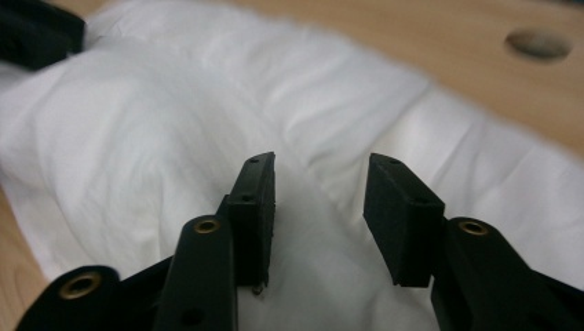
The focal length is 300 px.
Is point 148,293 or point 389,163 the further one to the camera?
point 389,163

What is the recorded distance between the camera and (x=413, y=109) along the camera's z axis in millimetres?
217

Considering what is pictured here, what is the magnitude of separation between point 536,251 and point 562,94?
0.151 metres

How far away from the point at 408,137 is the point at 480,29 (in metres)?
0.180

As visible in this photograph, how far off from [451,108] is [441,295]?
7.37 inches

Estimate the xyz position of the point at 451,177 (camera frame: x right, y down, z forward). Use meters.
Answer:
(0.096, 0.007, 0.180)

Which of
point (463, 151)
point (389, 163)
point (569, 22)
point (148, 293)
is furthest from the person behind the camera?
point (569, 22)

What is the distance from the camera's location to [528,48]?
0.267m

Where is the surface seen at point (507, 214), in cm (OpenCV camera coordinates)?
(12.0, 2.7, 16.5)

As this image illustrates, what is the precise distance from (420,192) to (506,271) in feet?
0.086

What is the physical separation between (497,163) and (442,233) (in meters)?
0.147

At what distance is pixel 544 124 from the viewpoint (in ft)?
0.699

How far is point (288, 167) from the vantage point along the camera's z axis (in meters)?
0.190

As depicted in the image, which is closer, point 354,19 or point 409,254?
point 409,254

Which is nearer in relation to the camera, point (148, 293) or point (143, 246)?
point (148, 293)

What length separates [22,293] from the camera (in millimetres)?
172

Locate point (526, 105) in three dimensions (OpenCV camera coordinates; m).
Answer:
(0.179, -0.045, 0.226)

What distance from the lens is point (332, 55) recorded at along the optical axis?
0.857 feet

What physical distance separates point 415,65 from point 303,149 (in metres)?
0.145

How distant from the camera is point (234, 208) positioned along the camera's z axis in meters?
0.075

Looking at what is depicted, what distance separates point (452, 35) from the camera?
28.9 centimetres

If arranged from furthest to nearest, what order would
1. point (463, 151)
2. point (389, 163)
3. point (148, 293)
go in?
1. point (463, 151)
2. point (389, 163)
3. point (148, 293)

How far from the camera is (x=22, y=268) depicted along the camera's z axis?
0.592 feet
